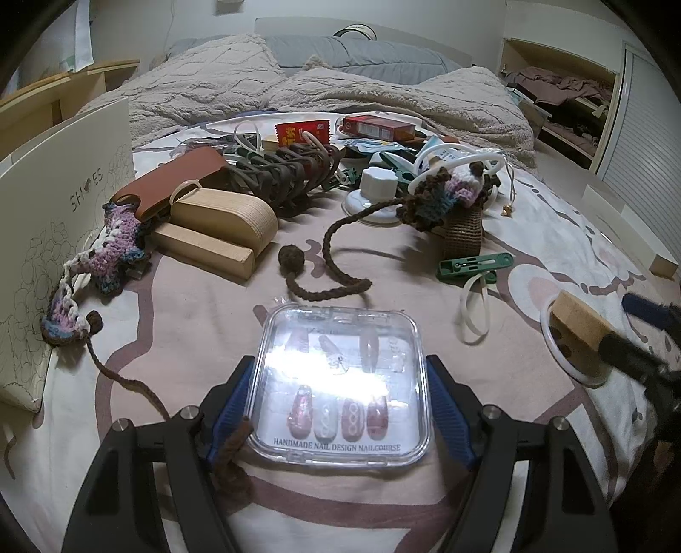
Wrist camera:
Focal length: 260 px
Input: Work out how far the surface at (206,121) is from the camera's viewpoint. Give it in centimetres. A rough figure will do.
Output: 45
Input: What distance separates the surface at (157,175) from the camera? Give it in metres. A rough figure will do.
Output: 0.16
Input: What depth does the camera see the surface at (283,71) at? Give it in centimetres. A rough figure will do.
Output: 58
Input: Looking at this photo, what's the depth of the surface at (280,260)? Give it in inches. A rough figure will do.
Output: 6
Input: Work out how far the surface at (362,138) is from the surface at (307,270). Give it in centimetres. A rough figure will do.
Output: 22
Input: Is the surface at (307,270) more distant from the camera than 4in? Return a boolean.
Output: True
